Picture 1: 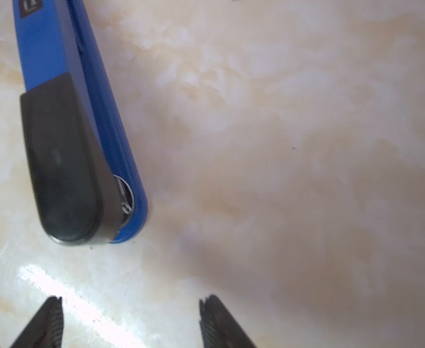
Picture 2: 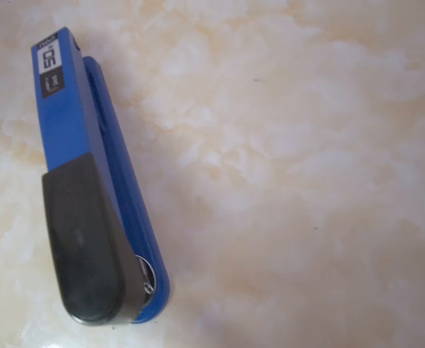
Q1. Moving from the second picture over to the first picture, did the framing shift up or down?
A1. down

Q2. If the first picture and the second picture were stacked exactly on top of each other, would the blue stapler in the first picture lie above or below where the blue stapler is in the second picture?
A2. above

